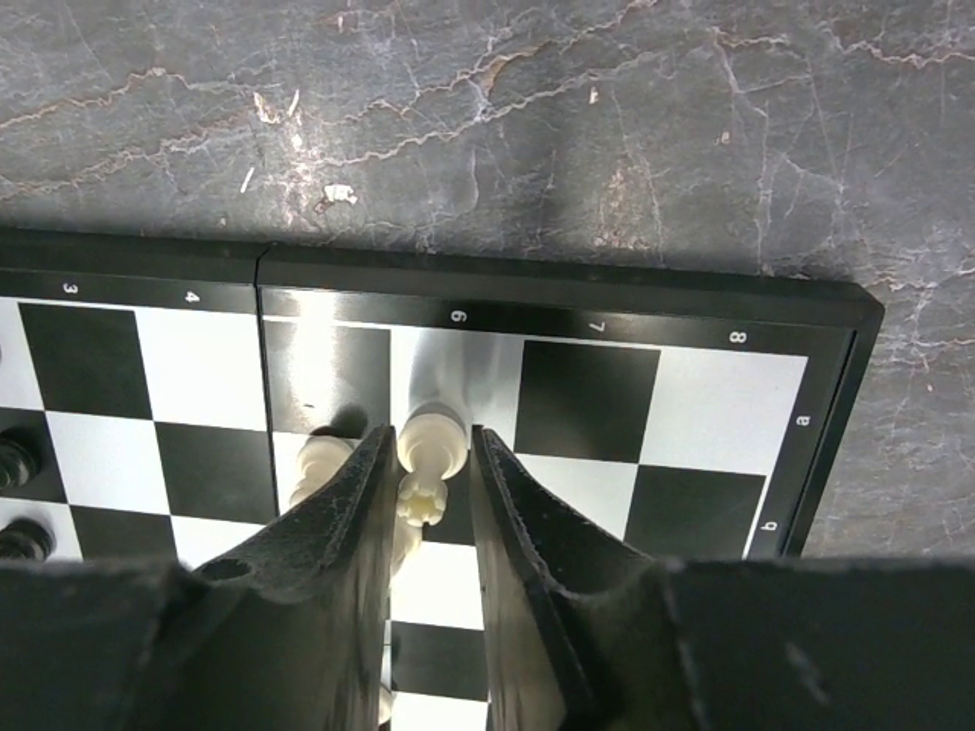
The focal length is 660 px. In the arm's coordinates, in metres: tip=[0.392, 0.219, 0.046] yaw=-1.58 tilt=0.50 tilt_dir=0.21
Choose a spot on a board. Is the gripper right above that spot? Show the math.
Board: at (660, 384)
Going straight down, the gripper lands at: (435, 429)
Offset right in the picture ≈ 0.053 m
Offset up in the picture ≈ 0.010 m
Picture right, in the arm's axes = (cos(yaw), sin(yaw)) = (cos(-1.58), sin(-1.58)) = (-0.009, -1.000)
Picture up, in the arm's axes = (-sin(yaw), cos(yaw)) = (1.000, -0.009)
Move = offset right · picture right + offset up · picture up = 0.053 · (-0.009, -1.000) + 0.010 · (1.000, -0.009) = (0.010, -0.053) m
Target = tip + move = (0.392, 0.219) + (0.010, -0.053) = (0.402, 0.166) m
Distance to move = √(0.010² + (-0.053)²) = 0.054 m
Lined up (within 0.02 m)? 0.054 ≥ 0.02, so no
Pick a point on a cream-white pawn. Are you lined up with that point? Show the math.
Cream-white pawn: at (431, 445)
Going straight down, the gripper lands at: (435, 429)
Offset right in the picture ≈ -0.001 m
Offset up in the picture ≈ -0.003 m
Picture right, in the arm's axes = (cos(yaw), sin(yaw)) = (cos(-1.58), sin(-1.58)) = (-0.009, -1.000)
Picture up, in the arm's axes = (-sin(yaw), cos(yaw)) = (1.000, -0.009)
Move = offset right · picture right + offset up · picture up = -0.001 · (-0.009, -1.000) + (-0.003) · (1.000, -0.009) = (-0.003, 0.001) m
Target = tip + move = (0.392, 0.219) + (-0.003, 0.001) = (0.389, 0.220) m
Distance to move = √((-0.003)² + 0.001²) = 0.003 m
Lined up (within 0.02 m)? 0.003 < 0.02, so yes
